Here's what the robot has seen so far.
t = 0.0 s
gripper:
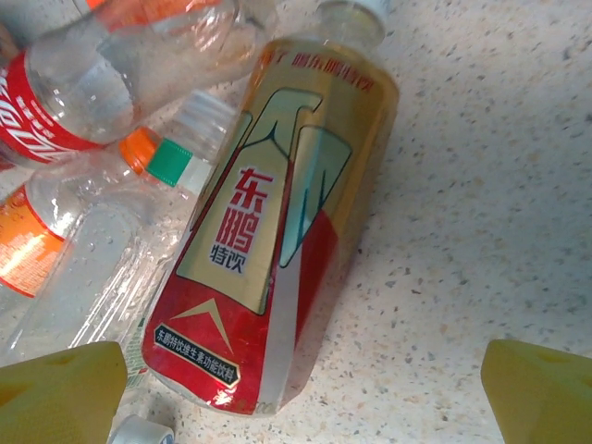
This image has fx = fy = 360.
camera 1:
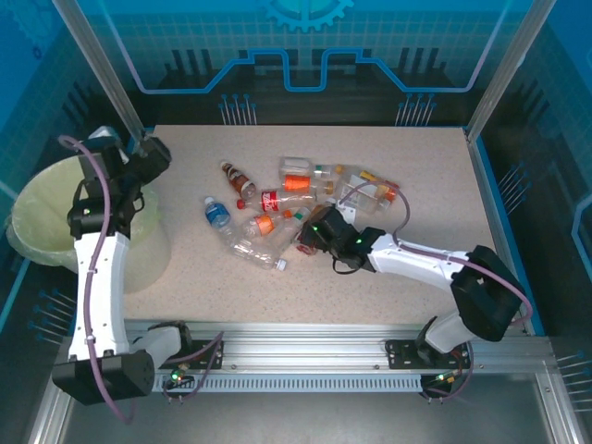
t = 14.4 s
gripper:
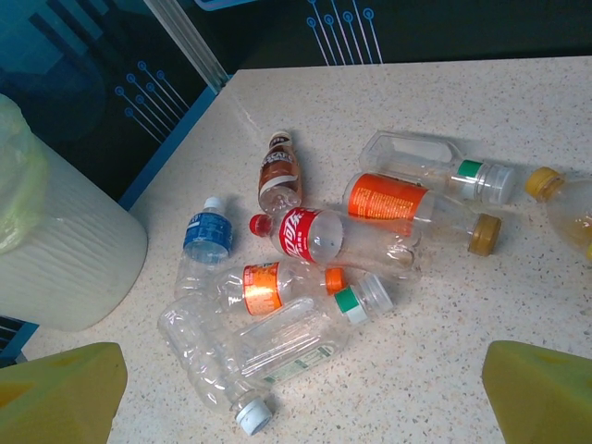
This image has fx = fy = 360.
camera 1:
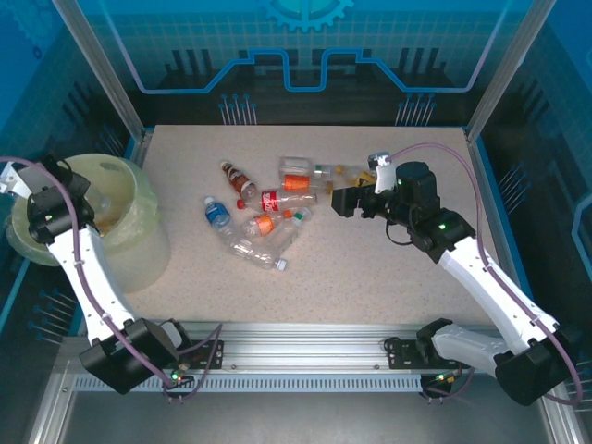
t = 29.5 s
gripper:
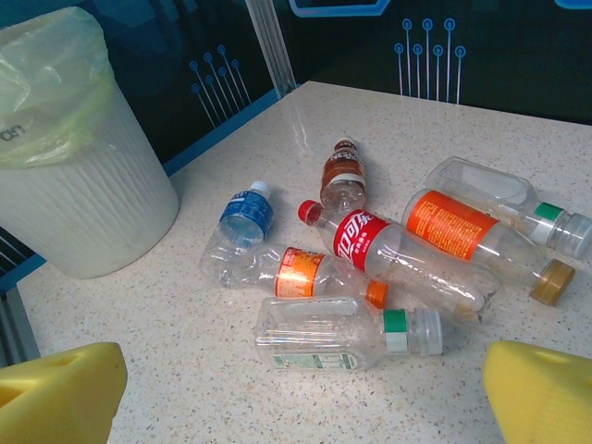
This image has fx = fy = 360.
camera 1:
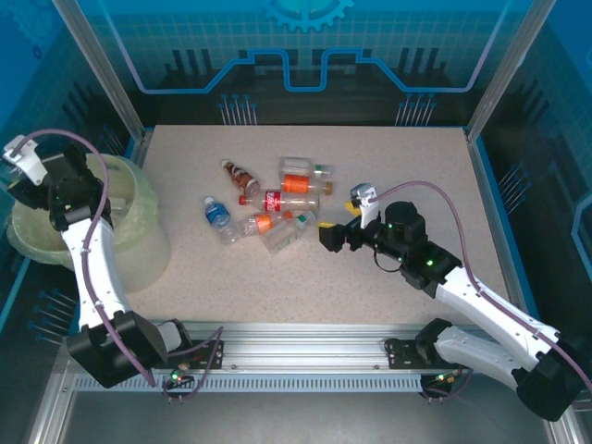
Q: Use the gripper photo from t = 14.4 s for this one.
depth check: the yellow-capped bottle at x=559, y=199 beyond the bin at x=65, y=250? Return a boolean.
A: False
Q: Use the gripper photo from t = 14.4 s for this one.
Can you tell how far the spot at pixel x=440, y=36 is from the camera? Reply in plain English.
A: The spot at pixel x=440, y=36 sits 52 cm from the camera.
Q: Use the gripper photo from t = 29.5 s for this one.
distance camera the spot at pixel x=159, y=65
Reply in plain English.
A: The camera sees the spot at pixel x=159, y=65 at a depth of 69 cm.
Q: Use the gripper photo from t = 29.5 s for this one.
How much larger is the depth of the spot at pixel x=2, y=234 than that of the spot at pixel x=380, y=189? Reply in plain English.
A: Subtracting the depth of the spot at pixel x=380, y=189 from that of the spot at pixel x=2, y=234 gives 10 cm.
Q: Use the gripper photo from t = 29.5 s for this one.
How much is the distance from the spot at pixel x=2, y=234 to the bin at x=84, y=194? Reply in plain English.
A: The distance separating the spot at pixel x=2, y=234 and the bin at x=84, y=194 is roughly 29 cm.
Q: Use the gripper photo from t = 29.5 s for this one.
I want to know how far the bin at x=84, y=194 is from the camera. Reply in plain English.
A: The range from the camera to the bin at x=84, y=194 is 45 cm.
